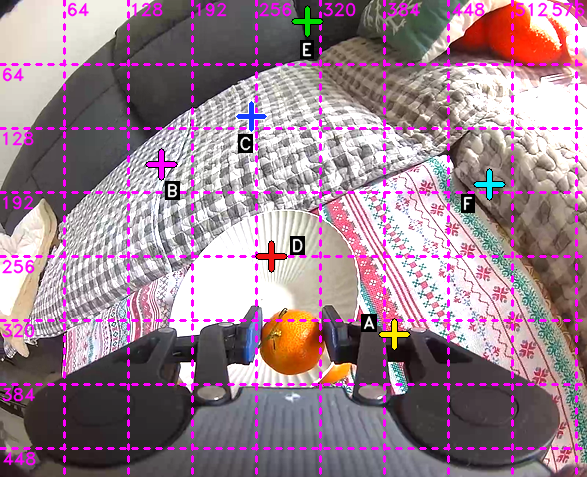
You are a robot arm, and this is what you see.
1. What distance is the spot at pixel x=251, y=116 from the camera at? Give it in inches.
17.9 inches
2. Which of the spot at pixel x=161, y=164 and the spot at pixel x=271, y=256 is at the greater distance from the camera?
the spot at pixel x=161, y=164
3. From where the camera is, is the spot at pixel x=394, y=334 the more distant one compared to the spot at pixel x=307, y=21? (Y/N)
N
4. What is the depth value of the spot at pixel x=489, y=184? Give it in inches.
8.6 inches
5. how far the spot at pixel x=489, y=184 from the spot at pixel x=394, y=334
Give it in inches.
7.0 inches
